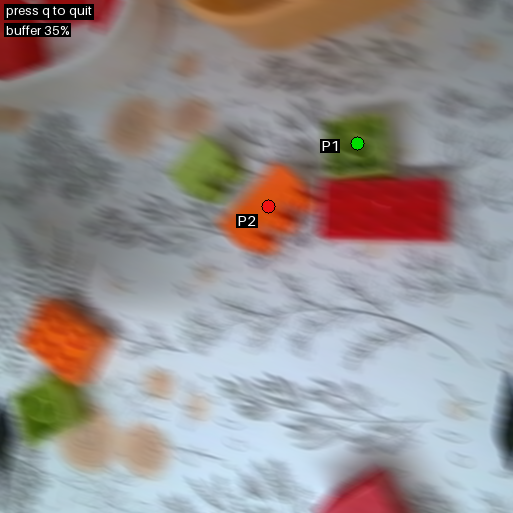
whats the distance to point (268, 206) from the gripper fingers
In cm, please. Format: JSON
{"estimate_cm": 22.4}
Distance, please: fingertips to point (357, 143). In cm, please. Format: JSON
{"estimate_cm": 24.3}
